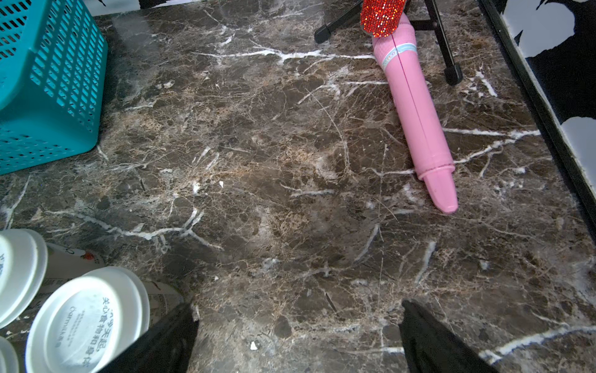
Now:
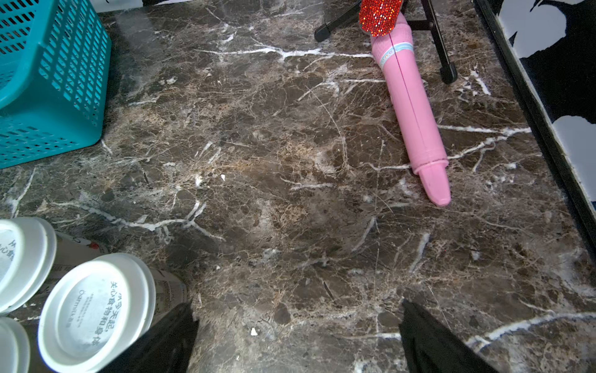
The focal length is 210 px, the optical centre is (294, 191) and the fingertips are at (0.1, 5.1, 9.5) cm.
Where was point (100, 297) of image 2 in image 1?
[91, 314]
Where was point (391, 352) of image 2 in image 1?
[397, 367]
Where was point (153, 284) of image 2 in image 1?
[147, 299]
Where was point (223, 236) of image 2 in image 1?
[222, 245]
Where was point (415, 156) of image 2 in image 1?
[420, 161]
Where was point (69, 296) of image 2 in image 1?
[60, 311]
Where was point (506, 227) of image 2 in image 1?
[516, 235]
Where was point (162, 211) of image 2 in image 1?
[159, 220]
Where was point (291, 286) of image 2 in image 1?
[292, 297]
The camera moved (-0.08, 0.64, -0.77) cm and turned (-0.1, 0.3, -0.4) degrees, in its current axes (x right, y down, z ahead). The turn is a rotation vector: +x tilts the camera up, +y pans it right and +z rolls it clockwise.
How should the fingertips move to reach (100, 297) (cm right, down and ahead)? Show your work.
Same point in image 1: (91, 314)
Lens distortion: small, but non-square pixels can throw off triangulation
Depth by eye ≈ 15.6 cm
Right of the camera ≈ -14.6 cm
Down from the camera ≈ 7.4 cm
Offset = (right, down, depth) − fingertips = (-14.6, 7.4, 15.6) − (0.1, 5.1, 9.5) = (-14.7, 2.3, 6.1) cm
Between the fingers? no
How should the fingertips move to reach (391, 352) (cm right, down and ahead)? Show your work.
Same point in image 1: (397, 367)
Lens distortion: small
With the camera's turn undone = (397, 367) rotated by (0.1, -0.3, 0.4) degrees = (394, 367)
Disparity in y = 367 − 352 = 15 px
Pixels from centre = 367 − 191 = 176 px
Depth = (focal length × move down − pixels from centre × move ahead) ÷ disparity = (210 × 0.64 − 176 × (-0.77)) ÷ 15 = (134.4 − (-135.52)) ÷ 15 = 269.92 ÷ 15 = 18.0 cm
Right of the camera ≈ 8.4 cm
Down from the camera ≈ 12.9 cm
Offset = (right, down, depth) − fingertips = (8.4, 12.9, 18.0) − (0.1, 5.1, 9.5) = (8.3, 7.8, 8.5) cm
Between the fingers? no
